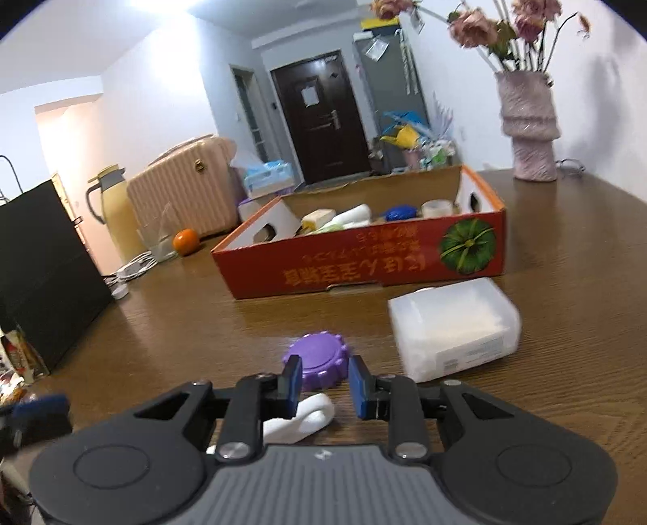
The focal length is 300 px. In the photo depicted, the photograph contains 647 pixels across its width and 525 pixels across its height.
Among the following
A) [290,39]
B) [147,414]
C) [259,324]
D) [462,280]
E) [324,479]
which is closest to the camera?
[324,479]

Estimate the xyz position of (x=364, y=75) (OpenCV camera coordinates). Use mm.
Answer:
(395, -2170, 2423)

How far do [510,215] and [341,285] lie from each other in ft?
0.94

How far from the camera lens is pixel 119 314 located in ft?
1.55

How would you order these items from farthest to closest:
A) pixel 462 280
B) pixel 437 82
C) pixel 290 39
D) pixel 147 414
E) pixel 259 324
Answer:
pixel 290 39
pixel 437 82
pixel 259 324
pixel 462 280
pixel 147 414

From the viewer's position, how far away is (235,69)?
288.4cm

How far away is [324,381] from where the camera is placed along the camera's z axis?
20.1cm

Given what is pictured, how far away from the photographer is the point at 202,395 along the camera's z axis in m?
0.08

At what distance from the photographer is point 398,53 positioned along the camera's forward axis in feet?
7.26

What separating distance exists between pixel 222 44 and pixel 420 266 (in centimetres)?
394.7

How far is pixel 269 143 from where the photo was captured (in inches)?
150.88

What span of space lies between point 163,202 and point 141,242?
0.20 m

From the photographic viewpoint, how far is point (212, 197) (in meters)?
0.64

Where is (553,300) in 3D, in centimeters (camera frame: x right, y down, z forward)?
(20.9, 0.8, 21.6)

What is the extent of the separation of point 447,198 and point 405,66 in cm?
284.7

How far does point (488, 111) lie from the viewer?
108.6 cm

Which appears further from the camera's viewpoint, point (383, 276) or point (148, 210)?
point (148, 210)

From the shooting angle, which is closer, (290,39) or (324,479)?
(324,479)

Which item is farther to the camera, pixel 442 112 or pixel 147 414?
pixel 442 112

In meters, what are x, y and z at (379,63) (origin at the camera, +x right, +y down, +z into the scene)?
(0.536, -2.265, 2.313)

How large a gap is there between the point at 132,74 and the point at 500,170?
361.7 centimetres

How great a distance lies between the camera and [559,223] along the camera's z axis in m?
0.32

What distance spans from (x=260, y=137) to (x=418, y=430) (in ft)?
14.19
